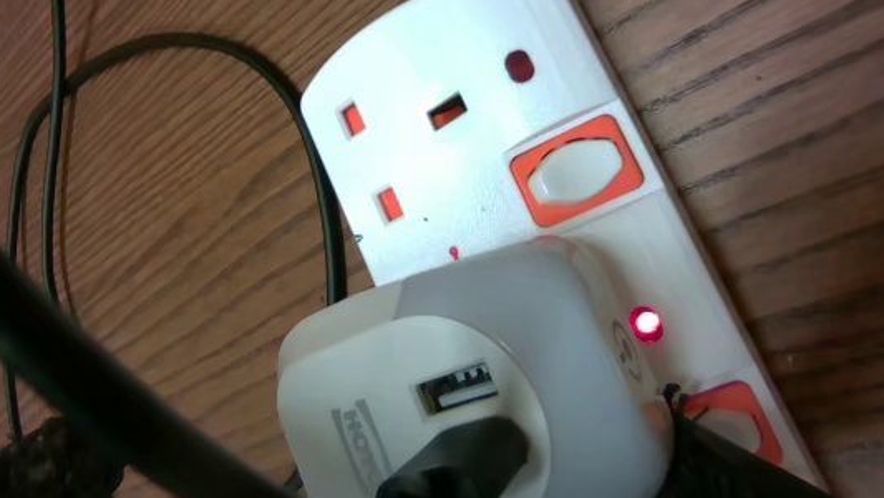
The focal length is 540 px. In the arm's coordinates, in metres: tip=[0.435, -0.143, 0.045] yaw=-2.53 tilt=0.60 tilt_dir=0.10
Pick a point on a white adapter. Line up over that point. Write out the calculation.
White adapter: pixel (458, 377)
Where the gripper would land: (383, 438)
Error right in the image ≈ 0.015 m
Error up in the image ≈ 0.015 m
Image right, in the arm's axes = (cos(yaw), sin(yaw)) = (cos(-2.53), sin(-2.53)) = (-0.819, -0.574)
Image up, in the arm's axes = (-sin(yaw), cos(yaw)) = (0.574, -0.819)
Move = error right × image right + error up × image up = 0.015 × (-0.819, -0.574) + 0.015 × (0.574, -0.819) = (-0.004, -0.021) m
Goal = tip + move = (0.435, -0.143) + (-0.004, -0.021) = (0.431, -0.164) m
Length of the move = √((-0.004)² + (-0.021)²) = 0.021 m
Lined up before moving (within 0.02 m)? 0.021 ≥ 0.02, so no
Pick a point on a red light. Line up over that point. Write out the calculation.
Red light: pixel (647, 324)
Where the gripper would land: (383, 438)
Error right in the image ≈ 0.038 m
Error up in the image ≈ 0.020 m
Image right, in the arm's axes = (cos(yaw), sin(yaw)) = (cos(-2.53), sin(-2.53)) = (-0.819, -0.574)
Image up, in the arm's axes = (-sin(yaw), cos(yaw)) = (0.574, -0.819)
Move = error right × image right + error up × image up = 0.038 × (-0.819, -0.574) + 0.020 × (0.574, -0.819) = (-0.020, -0.038) m
Goal = tip + move = (0.435, -0.143) + (-0.020, -0.038) = (0.415, -0.181) m
Length of the move = √((-0.020)² + (-0.038)²) = 0.043 m
Lined up before moving (within 0.02 m)? 0.043 ≥ 0.02, so no
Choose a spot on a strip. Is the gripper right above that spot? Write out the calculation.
Strip: pixel (524, 126)
Where the gripper would land: (383, 438)
Error right in the image ≈ 0.013 m
Error up in the image ≈ 0.055 m
Image right, in the arm's axes = (cos(yaw), sin(yaw)) = (cos(-2.53), sin(-2.53)) = (-0.819, -0.574)
Image up, in the arm's axes = (-sin(yaw), cos(yaw)) = (0.574, -0.819)
Move = error right × image right + error up × image up = 0.013 × (-0.819, -0.574) + 0.055 × (0.574, -0.819) = (0.021, -0.053) m
Goal = tip + move = (0.435, -0.143) + (0.021, -0.053) = (0.456, -0.196) m
Length of the move = √(0.021² + (-0.053)²) = 0.057 m
Lined up (within 0.02 m)? 0.057 ≥ 0.02, so no
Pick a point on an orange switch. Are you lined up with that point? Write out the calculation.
Orange switch: pixel (573, 176)
Where the gripper would land: (383, 438)
Error right in the image ≈ 0.023 m
Error up in the image ≈ 0.046 m
Image right, in the arm's axes = (cos(yaw), sin(yaw)) = (cos(-2.53), sin(-2.53)) = (-0.819, -0.574)
Image up, in the arm's axes = (-sin(yaw), cos(yaw)) = (0.574, -0.819)
Move = error right × image right + error up × image up = 0.023 × (-0.819, -0.574) + 0.046 × (0.574, -0.819) = (0.008, -0.051) m
Goal = tip + move = (0.435, -0.143) + (0.008, -0.051) = (0.443, -0.194) m
Length of the move = √(0.008² + (-0.051)²) = 0.052 m
Lined up (within 0.02 m)? 0.052 ≥ 0.02, so no
